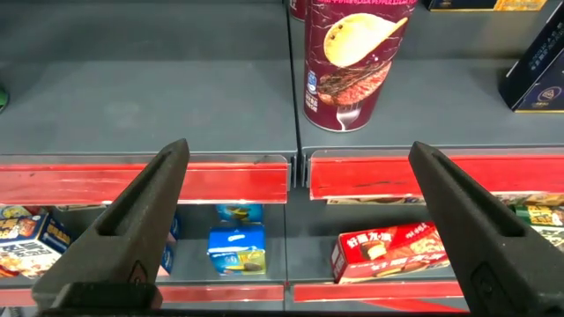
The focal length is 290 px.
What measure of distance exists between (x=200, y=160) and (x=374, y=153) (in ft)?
0.478

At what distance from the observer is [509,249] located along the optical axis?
0.073 m

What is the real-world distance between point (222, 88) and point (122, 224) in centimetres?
23.1

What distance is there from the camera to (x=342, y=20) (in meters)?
0.182

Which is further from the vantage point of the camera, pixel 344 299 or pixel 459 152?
pixel 344 299

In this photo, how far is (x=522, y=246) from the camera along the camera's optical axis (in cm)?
7.3

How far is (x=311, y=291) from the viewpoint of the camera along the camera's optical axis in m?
0.543

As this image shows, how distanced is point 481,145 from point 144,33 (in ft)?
1.274

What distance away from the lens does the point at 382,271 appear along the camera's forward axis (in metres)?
0.504

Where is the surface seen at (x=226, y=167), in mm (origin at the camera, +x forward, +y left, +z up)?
(236, 46, -8)

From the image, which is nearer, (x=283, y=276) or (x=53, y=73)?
(x=53, y=73)

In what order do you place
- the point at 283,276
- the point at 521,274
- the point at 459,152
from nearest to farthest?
the point at 521,274, the point at 459,152, the point at 283,276

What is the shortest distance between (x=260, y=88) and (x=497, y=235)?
0.246 meters

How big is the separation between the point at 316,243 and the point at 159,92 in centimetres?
42.1

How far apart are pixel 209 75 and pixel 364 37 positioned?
177mm

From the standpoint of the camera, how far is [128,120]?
270 mm

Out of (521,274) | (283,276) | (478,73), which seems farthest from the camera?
(283,276)

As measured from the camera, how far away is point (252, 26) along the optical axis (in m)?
0.366

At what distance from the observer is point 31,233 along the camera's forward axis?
438mm

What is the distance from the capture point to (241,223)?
58.3 centimetres

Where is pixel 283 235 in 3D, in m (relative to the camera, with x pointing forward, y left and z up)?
(0.590, -0.004, -0.160)

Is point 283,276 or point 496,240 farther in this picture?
point 283,276

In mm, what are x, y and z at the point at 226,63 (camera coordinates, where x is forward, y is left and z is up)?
(318, 61, 105)
